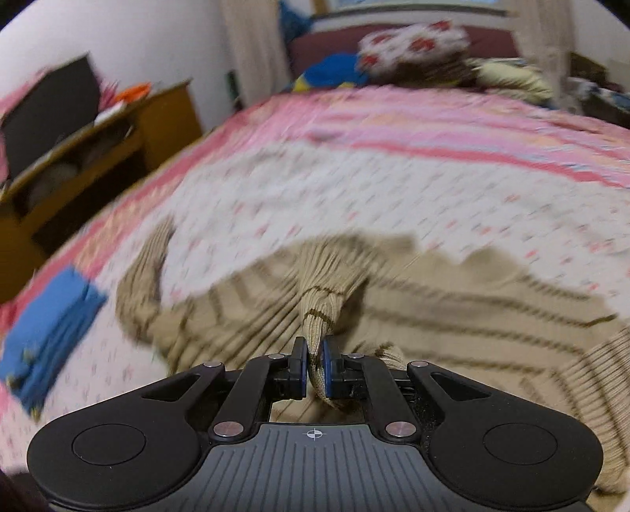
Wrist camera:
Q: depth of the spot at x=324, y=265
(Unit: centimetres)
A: Looks like 24.4 centimetres.
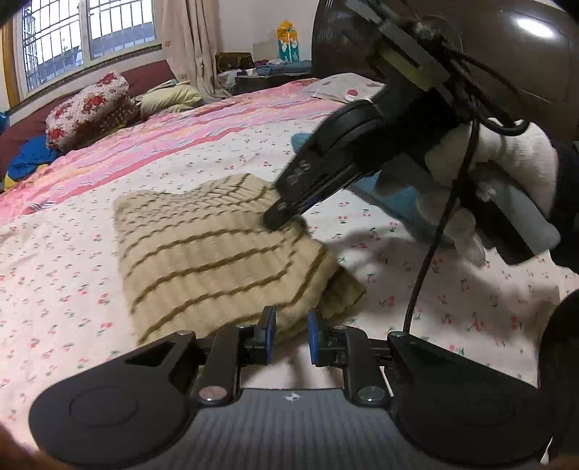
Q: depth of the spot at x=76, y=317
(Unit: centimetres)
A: Looks like 21.5 centimetres.
